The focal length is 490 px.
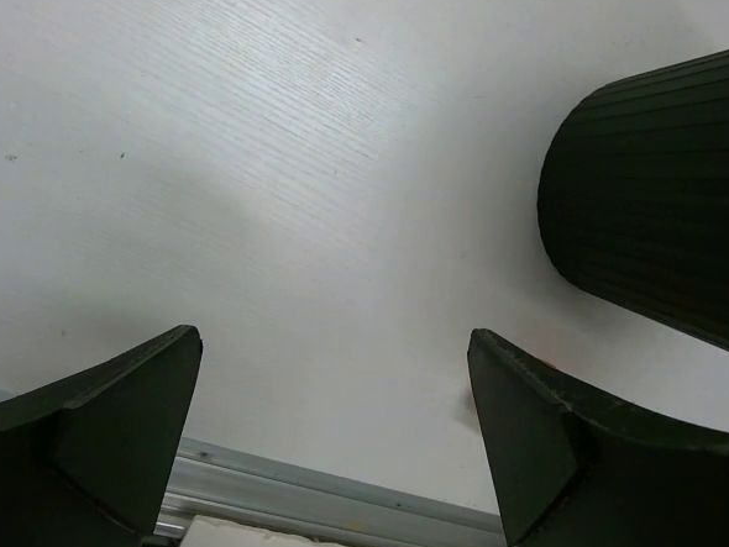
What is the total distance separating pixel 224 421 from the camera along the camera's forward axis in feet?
1.111

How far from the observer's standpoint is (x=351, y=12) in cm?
31.3

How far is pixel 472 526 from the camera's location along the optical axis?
44.9 centimetres

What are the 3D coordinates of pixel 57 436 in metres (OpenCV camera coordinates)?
(-0.051, 0.027, 0.077)

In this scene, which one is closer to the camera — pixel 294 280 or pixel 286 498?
pixel 294 280

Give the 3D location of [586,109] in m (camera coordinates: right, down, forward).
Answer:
(0.168, -0.125, 0.374)

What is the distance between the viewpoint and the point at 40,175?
269 mm

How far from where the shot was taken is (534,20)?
0.361 meters

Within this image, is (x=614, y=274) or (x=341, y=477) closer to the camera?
(x=614, y=274)

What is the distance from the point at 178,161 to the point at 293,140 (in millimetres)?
73

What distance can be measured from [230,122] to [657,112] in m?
0.262

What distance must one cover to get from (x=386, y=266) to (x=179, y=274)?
14.4 cm

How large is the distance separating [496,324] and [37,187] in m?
0.338

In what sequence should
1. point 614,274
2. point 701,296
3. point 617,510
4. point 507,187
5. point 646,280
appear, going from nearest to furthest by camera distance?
point 617,510 < point 701,296 < point 646,280 < point 614,274 < point 507,187

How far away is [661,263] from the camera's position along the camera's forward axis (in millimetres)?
289

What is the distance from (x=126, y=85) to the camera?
275mm

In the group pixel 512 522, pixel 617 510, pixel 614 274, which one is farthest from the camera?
pixel 614 274

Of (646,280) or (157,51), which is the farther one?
(646,280)

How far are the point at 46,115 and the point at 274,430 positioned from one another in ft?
0.819

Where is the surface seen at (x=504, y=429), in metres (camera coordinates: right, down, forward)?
(0.033, 0.037, 0.115)

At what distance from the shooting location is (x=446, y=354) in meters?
0.395

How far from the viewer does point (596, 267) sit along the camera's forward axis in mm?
346

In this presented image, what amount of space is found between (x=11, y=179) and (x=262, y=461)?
247mm
